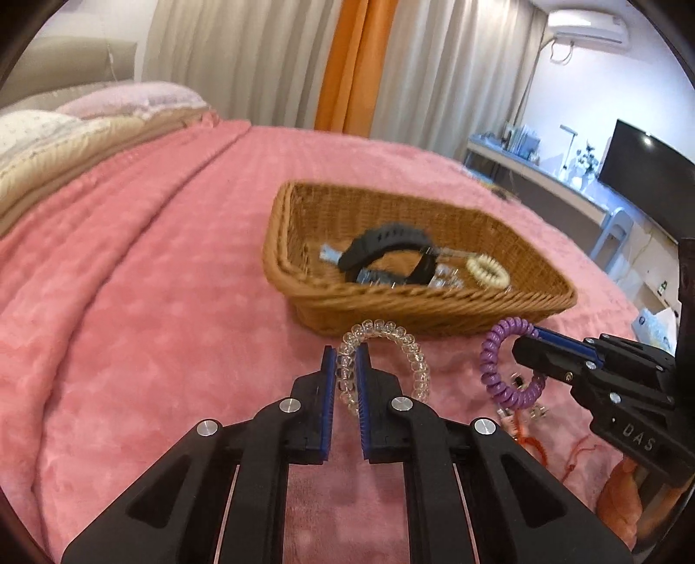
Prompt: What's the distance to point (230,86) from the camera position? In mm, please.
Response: About 1292mm.

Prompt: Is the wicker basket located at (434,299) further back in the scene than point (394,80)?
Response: No

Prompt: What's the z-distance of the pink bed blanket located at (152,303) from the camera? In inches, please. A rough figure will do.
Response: 7in from the camera.

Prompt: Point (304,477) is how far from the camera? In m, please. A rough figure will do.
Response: Looks like 0.11m.

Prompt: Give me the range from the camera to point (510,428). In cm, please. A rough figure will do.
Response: 13cm or so.

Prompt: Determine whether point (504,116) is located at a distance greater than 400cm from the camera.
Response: No

